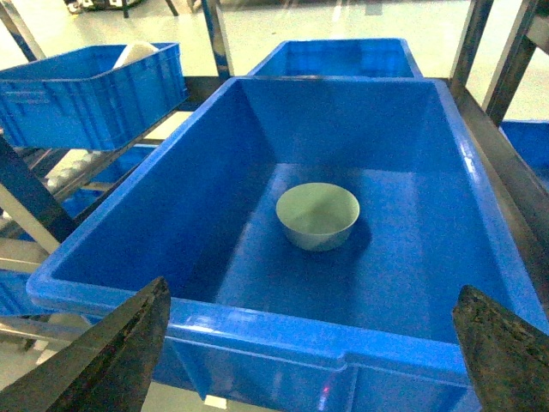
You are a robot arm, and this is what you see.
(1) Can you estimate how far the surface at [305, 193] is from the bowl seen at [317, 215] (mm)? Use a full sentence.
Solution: In the real scene, the bowl seen at [317, 215] and the surface at [305, 193] are separated by 42 mm, point to point.
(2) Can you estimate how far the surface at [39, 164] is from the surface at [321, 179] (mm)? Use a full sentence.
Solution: In the real scene, the surface at [321, 179] and the surface at [39, 164] are separated by 723 mm, point to point.
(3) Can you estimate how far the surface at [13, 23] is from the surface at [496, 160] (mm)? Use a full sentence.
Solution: In the real scene, the surface at [496, 160] and the surface at [13, 23] are separated by 1372 mm, point to point.
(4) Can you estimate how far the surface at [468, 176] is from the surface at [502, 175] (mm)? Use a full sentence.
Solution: In the real scene, the surface at [502, 175] and the surface at [468, 176] are separated by 397 mm, point to point.
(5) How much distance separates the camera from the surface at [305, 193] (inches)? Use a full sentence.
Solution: Looking through the camera, the surface at [305, 193] is about 21.5 in away.
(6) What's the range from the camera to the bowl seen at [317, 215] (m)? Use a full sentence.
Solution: In this image, the depth of the bowl seen at [317, 215] is roughly 0.556 m.
